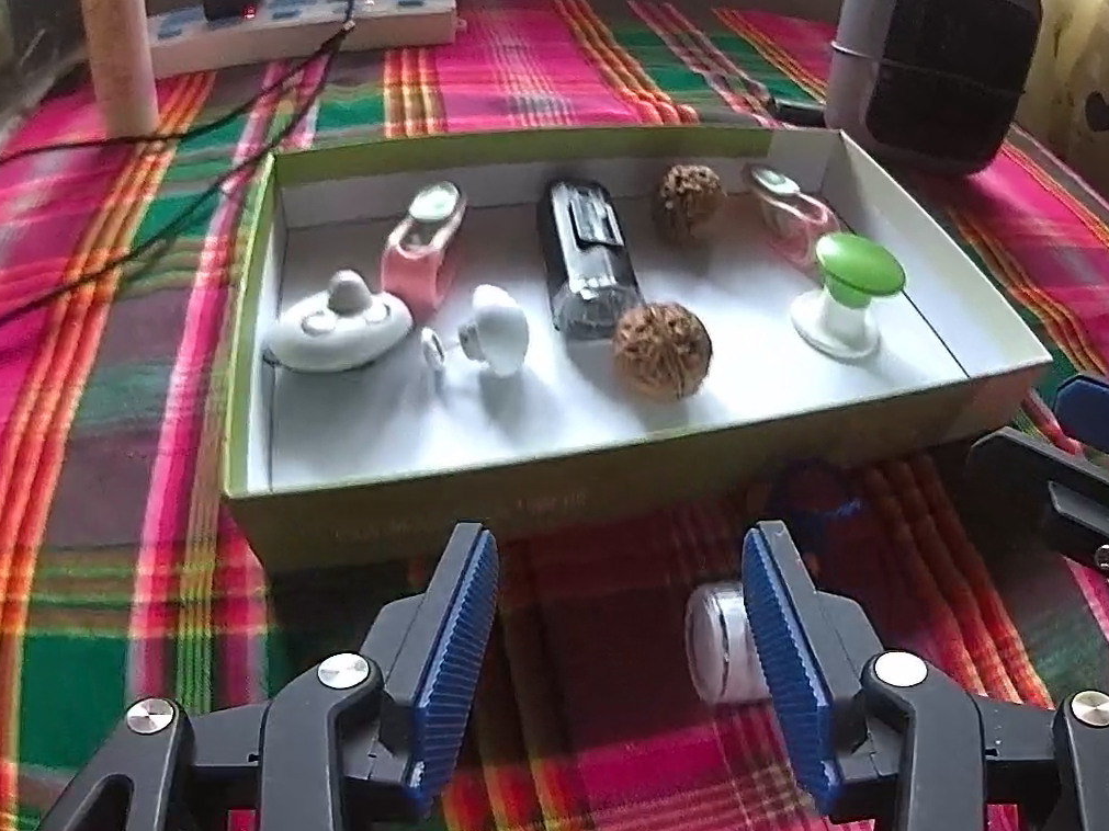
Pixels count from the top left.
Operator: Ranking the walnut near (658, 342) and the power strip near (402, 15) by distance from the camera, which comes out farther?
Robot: The power strip
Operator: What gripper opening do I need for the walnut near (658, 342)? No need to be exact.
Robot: 28 millimetres
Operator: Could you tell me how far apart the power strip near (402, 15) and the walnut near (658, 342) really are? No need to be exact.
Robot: 310 millimetres
